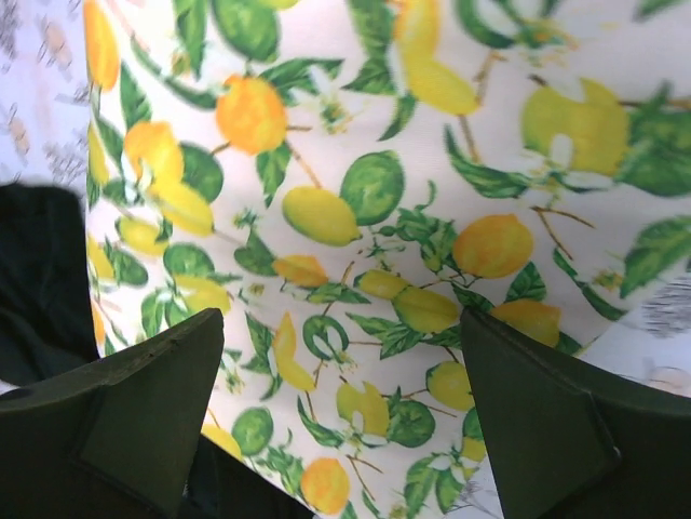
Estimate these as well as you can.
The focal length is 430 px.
Taking depth into account, what's the distance between the surface at (255, 418) and the surface at (81, 359) (cm)?
Answer: The surface at (81, 359) lies at a distance from the surface at (255, 418) of about 11.2 centimeters.
Looking at this photo, what's the depth of the surface at (267, 156) (cm)?
Answer: From the viewpoint of this photo, the surface at (267, 156) is 12.4 centimeters away.
In this picture, how far from the camera is the surface at (249, 410) (cm)?
Answer: The photo places the surface at (249, 410) at a depth of 17.8 centimeters.
Range to the surface at (81, 359) (cm)?
Answer: The scene depth at the surface at (81, 359) is 22.2 centimeters.
